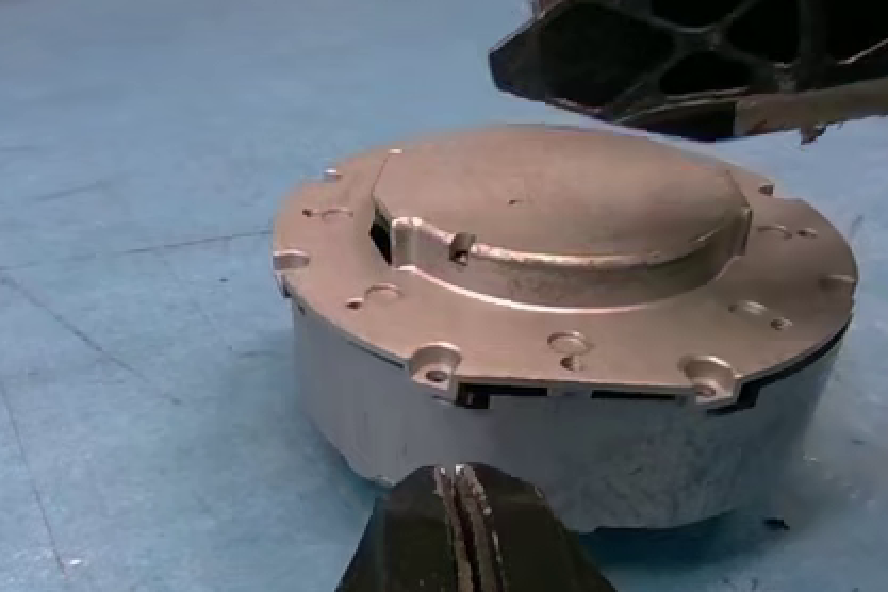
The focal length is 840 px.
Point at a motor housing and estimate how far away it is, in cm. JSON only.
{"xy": [548, 435], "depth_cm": 11.7}
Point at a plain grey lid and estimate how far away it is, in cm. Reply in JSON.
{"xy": [565, 218], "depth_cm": 13.7}
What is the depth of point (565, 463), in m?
0.120
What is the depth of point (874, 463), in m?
0.163
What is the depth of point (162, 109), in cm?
30.8
